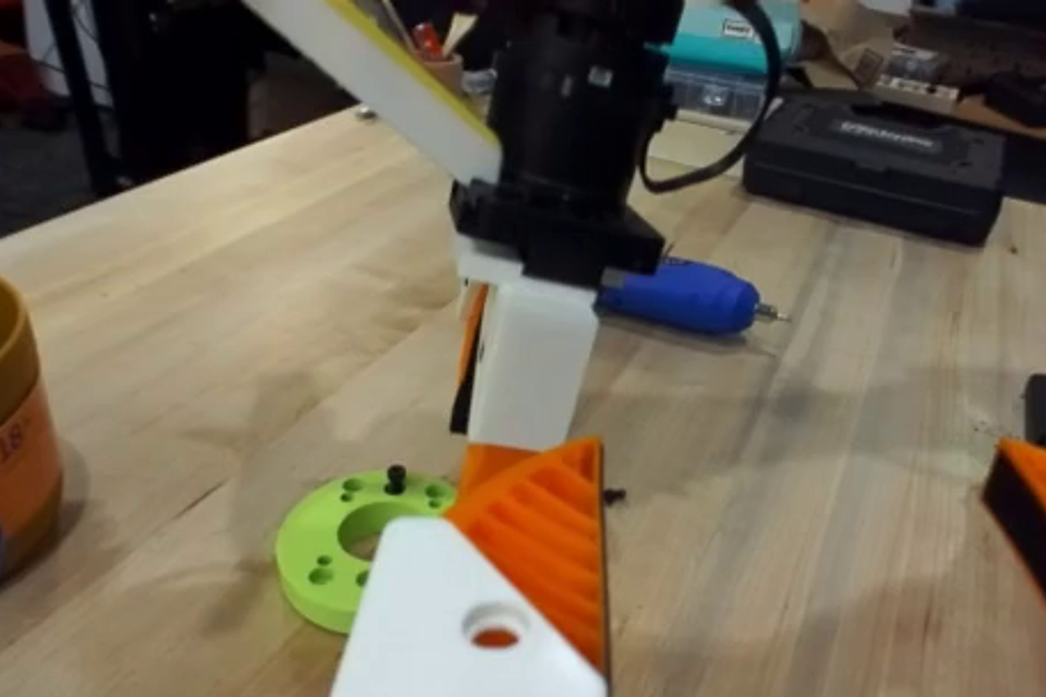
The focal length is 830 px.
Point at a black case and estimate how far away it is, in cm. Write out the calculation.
Location: (870, 161)
Edges: (762, 133), (1000, 191)
Span in the image = sqrt((1000 - 762)^2 + (191 - 133)^2) = 245 px
Physical span ≈ 22.9 cm
Depth = focal length * physical span / span in the image = 830 * 22.9 / 245 = 77.6 cm
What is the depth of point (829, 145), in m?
0.823
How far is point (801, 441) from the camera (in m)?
0.501
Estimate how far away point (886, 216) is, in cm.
80.4
